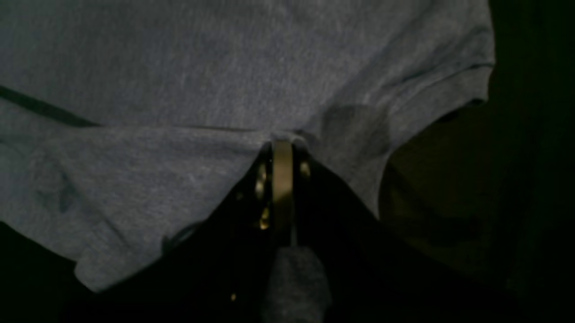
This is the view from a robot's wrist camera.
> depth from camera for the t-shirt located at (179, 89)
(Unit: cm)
17.6 cm
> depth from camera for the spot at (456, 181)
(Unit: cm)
16.9 cm
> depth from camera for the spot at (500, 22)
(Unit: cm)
18.0 cm
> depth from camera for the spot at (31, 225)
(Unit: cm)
16.4 cm
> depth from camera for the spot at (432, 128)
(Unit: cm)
17.1 cm
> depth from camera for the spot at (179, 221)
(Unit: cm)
15.5 cm
